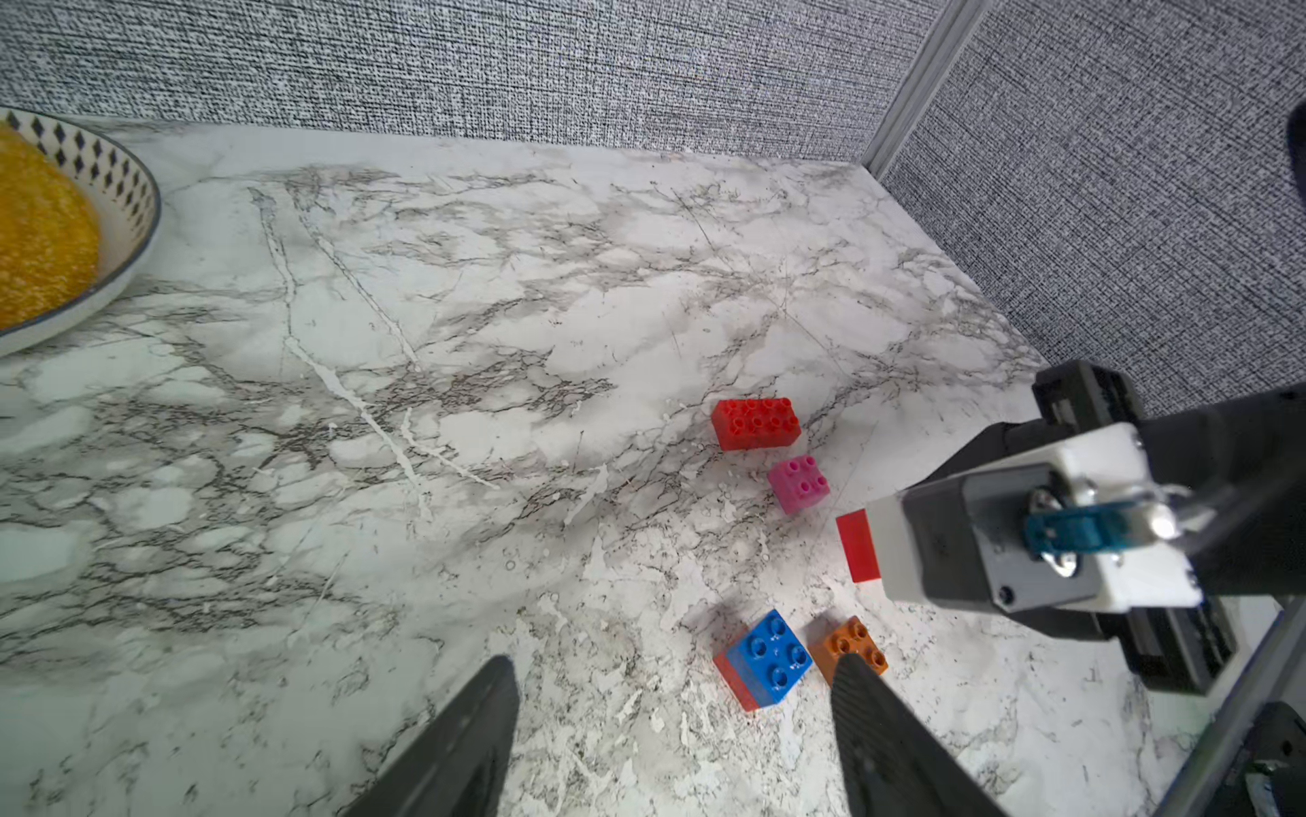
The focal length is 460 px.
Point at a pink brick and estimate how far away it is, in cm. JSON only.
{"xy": [800, 486], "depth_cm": 31.3}
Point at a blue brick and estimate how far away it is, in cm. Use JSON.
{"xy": [768, 656], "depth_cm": 23.2}
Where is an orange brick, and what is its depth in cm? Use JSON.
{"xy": [850, 639], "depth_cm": 26.8}
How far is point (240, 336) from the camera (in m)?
0.279
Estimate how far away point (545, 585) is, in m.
0.254
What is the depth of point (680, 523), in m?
0.297
